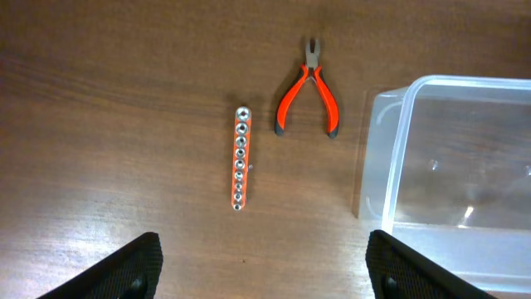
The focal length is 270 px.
| side shift to align with the orange socket strip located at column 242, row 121 (cm) | 2.6 to the left |
| TCP advance needed to reach the orange socket strip (cm) | 21.1 |
| the container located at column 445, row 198 offset from gripper (L/R) (cm) | 22.5 to the right |
| the container forward distance from tips along the gripper's axis (cm) | 20.4 |
